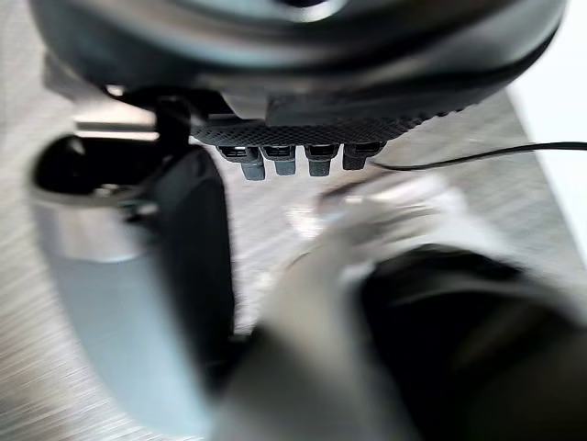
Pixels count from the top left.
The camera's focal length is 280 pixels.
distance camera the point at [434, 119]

roughly 583 mm

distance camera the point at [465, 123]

roughly 575 mm

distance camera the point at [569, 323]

roughly 84 mm

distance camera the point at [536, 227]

roughly 585 mm

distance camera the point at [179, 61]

roughly 48 mm

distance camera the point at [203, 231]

roughly 68 mm

